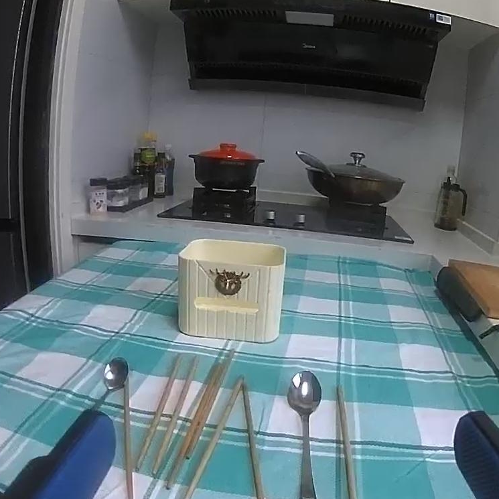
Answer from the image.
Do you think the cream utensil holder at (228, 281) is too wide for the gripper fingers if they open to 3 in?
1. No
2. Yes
2.
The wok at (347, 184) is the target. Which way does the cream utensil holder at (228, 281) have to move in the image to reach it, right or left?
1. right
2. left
1.
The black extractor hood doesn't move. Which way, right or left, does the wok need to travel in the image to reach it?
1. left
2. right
1.
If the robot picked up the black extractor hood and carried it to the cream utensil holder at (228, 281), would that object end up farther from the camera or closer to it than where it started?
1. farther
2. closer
2.
